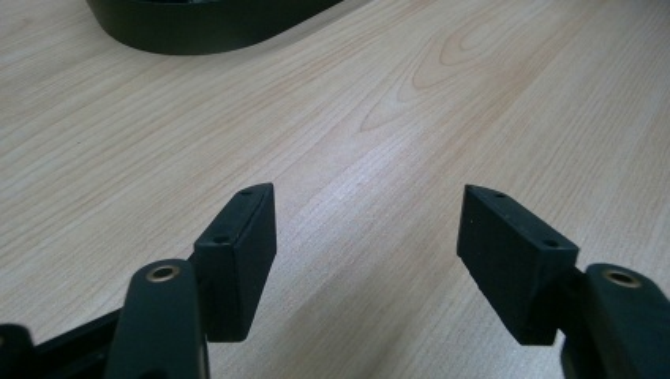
The actual distance between the surface at (x=631, y=259) and the surface at (x=414, y=346) is close to 10 cm.
The Euclidean distance from the surface at (x=519, y=108) to the surface at (x=547, y=161) measures 4 cm.
Judging by eye, the surface at (x=631, y=259) is 14 cm from the camera.
The range from the camera to the surface at (x=70, y=152) is 16 cm.
The camera depth at the surface at (x=519, y=108) is 19 cm.
In camera coordinates, the surface at (x=422, y=225) has a depth of 14 cm.
Out of the surface at (x=41, y=311) and the surface at (x=547, y=161), closest to the camera is the surface at (x=41, y=311).
In camera coordinates, the surface at (x=414, y=346) has a depth of 12 cm.
